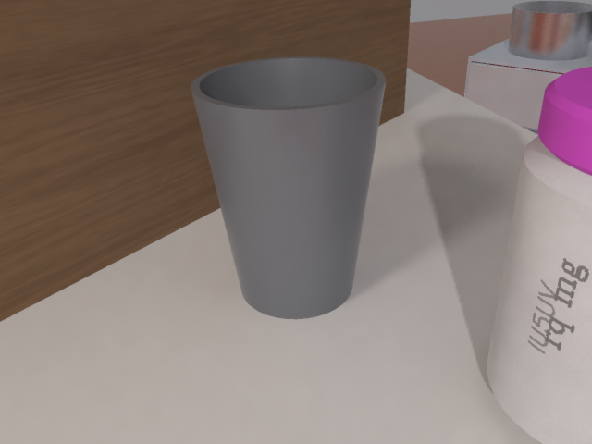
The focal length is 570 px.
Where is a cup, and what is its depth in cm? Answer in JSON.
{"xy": [291, 174], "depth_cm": 19.1}
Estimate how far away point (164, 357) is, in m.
0.214
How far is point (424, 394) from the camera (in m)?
0.194
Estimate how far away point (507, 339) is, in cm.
17.1
